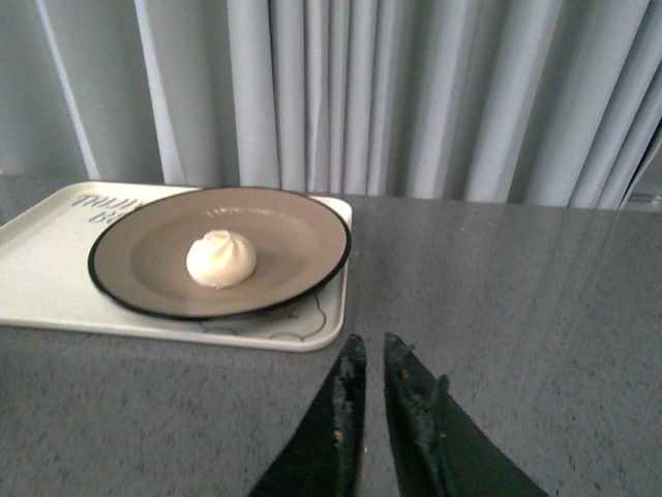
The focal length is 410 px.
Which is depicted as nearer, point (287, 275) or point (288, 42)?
point (287, 275)

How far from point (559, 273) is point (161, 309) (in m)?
0.392

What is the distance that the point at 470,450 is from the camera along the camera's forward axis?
0.207 ft

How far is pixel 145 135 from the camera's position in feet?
1.983

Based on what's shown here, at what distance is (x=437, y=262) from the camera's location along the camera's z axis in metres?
0.450

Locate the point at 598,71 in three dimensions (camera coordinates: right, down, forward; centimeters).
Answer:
(32.1, -21.9, 49.1)

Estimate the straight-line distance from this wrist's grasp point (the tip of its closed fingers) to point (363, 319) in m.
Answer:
0.266

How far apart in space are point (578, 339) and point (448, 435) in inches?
13.62

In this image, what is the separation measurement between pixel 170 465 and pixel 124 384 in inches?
3.08

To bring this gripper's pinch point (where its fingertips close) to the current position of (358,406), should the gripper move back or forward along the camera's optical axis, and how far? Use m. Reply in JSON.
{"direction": "back", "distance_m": 0.027}

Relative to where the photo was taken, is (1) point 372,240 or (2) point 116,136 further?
(2) point 116,136

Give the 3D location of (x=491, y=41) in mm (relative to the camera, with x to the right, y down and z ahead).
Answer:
(201, -265, 512)

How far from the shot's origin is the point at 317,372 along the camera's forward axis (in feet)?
1.009

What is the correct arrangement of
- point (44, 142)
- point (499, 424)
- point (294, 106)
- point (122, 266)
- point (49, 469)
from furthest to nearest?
point (44, 142) > point (294, 106) > point (122, 266) > point (499, 424) > point (49, 469)

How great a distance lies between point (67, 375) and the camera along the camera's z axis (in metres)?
0.297

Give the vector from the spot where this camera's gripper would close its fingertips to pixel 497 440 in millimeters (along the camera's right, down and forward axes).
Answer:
(100, 99, 165)

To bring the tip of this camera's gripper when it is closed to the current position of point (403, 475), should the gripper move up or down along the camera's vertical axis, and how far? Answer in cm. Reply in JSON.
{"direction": "down", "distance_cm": 2.1}

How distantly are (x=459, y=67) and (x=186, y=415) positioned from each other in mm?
477

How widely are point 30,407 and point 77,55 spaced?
0.443m

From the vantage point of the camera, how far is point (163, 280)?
358mm

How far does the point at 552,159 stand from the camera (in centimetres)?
57.5

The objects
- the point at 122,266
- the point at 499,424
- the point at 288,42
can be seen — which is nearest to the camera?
the point at 499,424

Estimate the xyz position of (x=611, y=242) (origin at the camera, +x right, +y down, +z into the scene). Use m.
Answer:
(0.343, -0.013, 0.499)

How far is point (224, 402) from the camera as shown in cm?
28.2

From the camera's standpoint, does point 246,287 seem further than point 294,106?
No

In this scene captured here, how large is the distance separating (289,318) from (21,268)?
11.18 inches

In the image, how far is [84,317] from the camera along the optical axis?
13.65 inches
